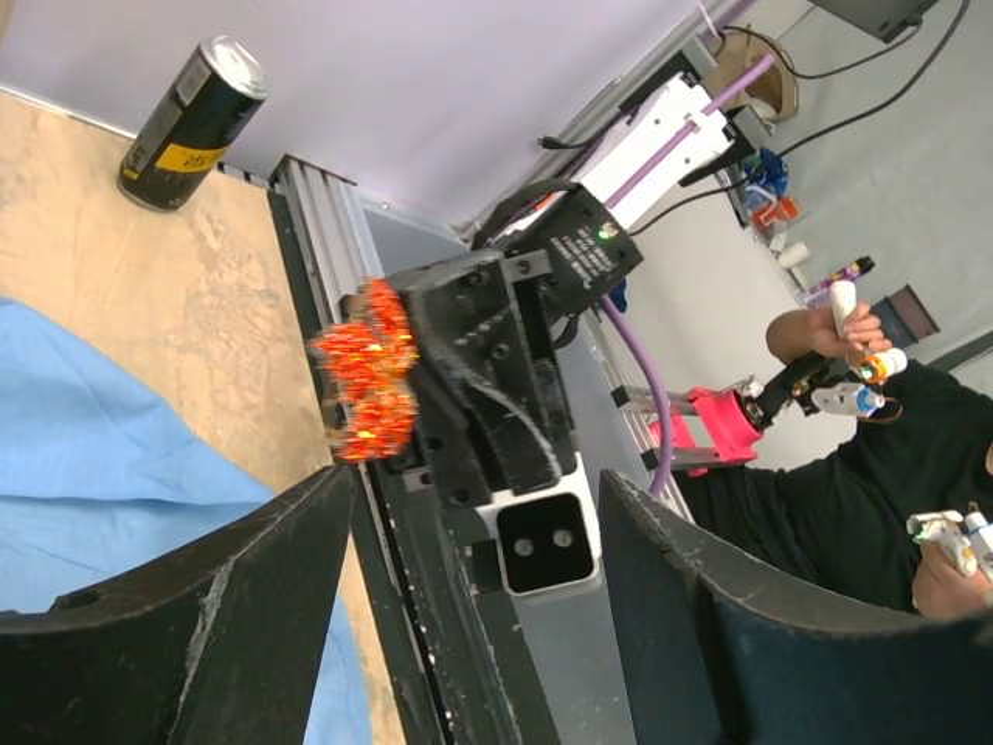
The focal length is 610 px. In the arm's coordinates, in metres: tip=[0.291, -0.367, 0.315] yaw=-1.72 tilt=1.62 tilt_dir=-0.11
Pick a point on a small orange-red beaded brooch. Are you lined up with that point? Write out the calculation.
Small orange-red beaded brooch: at (366, 353)
Going straight down, the gripper lands at: (89, 742)
Gap right in the image ≈ -0.034 m, after correcting for the viewing angle (in raw pixels, the point is right of the landing spot)
Gap up in the image ≈ 0.021 m
Image right, in the arm's axes = (cos(yaw), sin(yaw)) = (cos(-1.72), sin(-1.72)) = (-0.149, -0.989)
Image up, in the arm's axes = (-sin(yaw), cos(yaw)) = (0.989, -0.149)
Move = gap right * image right + gap up * image up = -0.034 * (-0.149, -0.989) + 0.021 * (0.989, -0.149) = (0.026, 0.030) m
Target = tip + move = (0.291, -0.367) + (0.026, 0.030) = (0.317, -0.337) m
Length of the move = sqrt(0.026^2 + 0.030^2) = 0.040 m
Lined up (within 0.02 m)? 0.040 >= 0.02, so no
